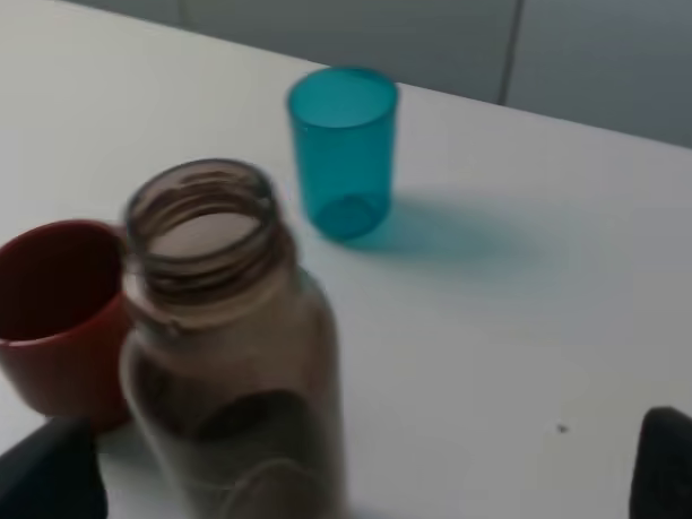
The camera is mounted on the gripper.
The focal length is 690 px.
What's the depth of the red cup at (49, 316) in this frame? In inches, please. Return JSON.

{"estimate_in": 14.3}

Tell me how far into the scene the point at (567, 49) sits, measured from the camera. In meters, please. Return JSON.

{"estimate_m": 0.649}

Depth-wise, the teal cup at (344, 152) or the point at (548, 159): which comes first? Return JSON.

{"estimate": "teal cup at (344, 152)"}

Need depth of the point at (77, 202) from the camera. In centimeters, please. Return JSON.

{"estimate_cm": 48.9}

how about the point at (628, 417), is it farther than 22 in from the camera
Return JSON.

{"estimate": false}

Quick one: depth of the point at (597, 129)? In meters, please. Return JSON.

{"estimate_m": 0.516}

